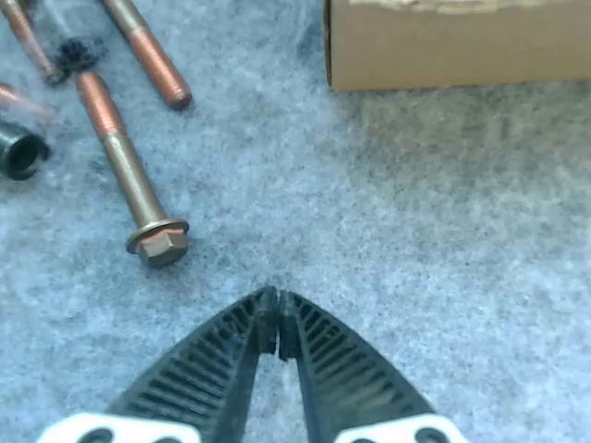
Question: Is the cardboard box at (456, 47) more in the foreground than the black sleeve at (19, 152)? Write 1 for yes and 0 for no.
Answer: 1

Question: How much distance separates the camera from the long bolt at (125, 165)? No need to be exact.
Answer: 140 mm.

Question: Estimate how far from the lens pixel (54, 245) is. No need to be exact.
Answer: 145 mm.

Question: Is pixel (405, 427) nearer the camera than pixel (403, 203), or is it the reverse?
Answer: Pixel (405, 427).

